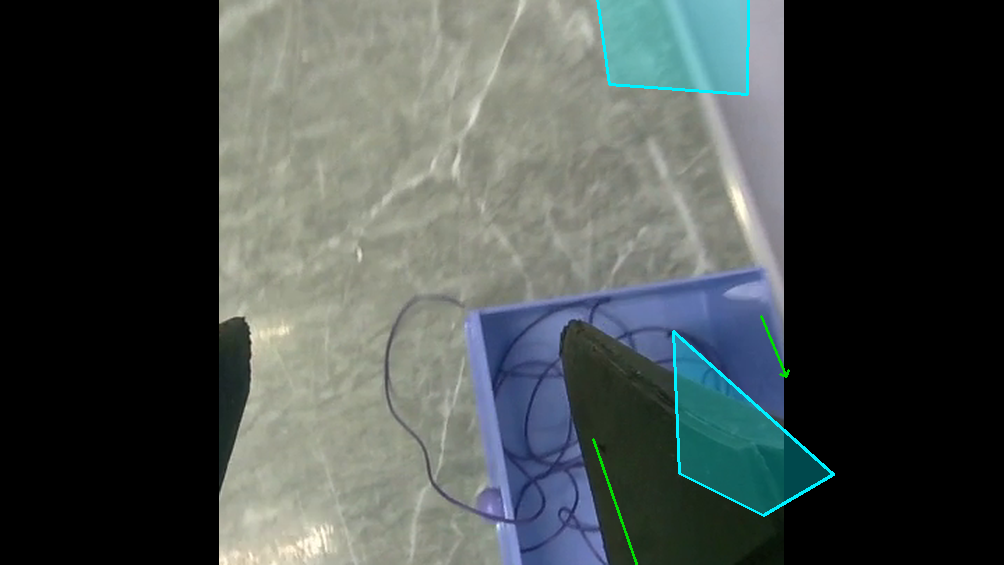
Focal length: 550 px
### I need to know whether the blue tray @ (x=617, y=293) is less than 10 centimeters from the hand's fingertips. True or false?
false

